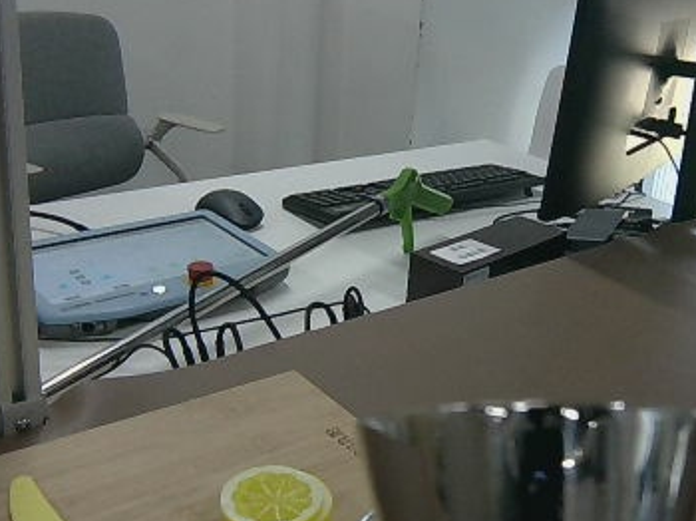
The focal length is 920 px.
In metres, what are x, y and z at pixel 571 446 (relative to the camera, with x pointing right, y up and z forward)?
(0.032, -0.026, 0.128)

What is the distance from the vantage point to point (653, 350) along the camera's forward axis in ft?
2.664

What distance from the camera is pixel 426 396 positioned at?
72.1 cm

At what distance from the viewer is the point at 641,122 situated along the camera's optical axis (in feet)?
3.671

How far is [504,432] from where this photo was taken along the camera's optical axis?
0.427ft

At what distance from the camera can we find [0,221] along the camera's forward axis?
0.594 meters

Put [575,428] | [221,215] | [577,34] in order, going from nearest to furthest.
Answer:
[575,428], [577,34], [221,215]

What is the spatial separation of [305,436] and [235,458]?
0.052 m

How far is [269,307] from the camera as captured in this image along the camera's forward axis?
43.08 inches

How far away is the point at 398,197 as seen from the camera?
4.040ft

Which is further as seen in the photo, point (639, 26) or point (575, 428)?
point (639, 26)

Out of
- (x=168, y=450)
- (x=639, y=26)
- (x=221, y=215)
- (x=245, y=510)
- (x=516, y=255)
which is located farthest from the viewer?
(x=221, y=215)

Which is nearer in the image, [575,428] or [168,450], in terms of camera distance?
[575,428]

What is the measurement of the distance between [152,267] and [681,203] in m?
0.669

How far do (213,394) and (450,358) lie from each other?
20.9 centimetres

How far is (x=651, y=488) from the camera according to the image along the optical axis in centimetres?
12.8

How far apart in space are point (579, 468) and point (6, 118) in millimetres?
517

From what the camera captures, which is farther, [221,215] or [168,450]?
[221,215]

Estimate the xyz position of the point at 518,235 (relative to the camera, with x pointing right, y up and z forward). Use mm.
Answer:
(218, 32, 1174)

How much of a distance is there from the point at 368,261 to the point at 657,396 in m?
0.572

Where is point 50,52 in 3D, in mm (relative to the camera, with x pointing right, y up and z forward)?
(-692, 489, 2256)

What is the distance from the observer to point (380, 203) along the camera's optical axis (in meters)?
1.215
